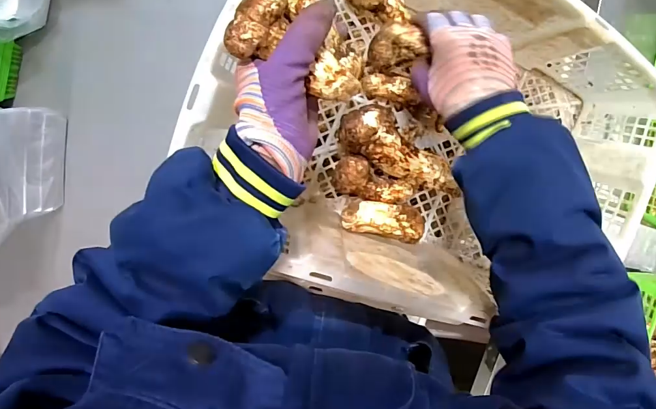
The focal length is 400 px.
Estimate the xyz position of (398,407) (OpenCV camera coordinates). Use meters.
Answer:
(0.031, 0.097, 0.173)

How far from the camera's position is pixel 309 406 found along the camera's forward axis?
0.579ft

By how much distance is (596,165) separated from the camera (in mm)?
443

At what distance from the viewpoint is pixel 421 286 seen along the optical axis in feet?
1.254

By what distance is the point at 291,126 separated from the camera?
0.876ft

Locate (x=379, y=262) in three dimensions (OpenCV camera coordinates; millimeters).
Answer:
(55, 61, 416)

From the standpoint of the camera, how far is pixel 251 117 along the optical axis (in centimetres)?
26.9

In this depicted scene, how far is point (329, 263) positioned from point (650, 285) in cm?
45.4

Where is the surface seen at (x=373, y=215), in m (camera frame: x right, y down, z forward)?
(0.052, 0.013, 0.460)

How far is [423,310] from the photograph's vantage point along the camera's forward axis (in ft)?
1.141

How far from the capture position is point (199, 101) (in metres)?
0.312

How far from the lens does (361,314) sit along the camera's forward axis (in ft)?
1.355

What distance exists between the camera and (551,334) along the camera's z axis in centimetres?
25.0
